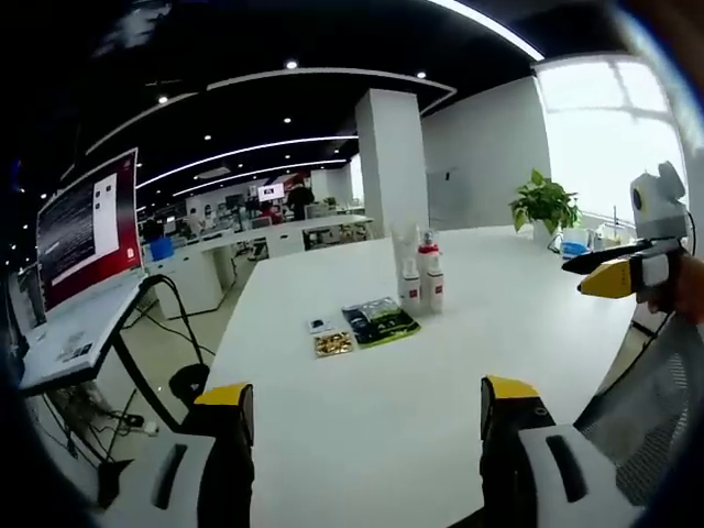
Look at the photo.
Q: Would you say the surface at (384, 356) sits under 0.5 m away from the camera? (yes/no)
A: yes
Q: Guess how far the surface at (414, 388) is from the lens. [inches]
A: I'd estimate 10.4 in.
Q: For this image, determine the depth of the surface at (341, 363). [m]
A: It's about 0.324 m away.
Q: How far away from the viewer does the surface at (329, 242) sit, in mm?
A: The camera is 4370 mm from the surface at (329, 242).
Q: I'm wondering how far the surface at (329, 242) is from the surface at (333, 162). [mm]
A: About 2356 mm, straight-line.
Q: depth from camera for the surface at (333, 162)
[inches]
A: Estimated at 206.1 in.
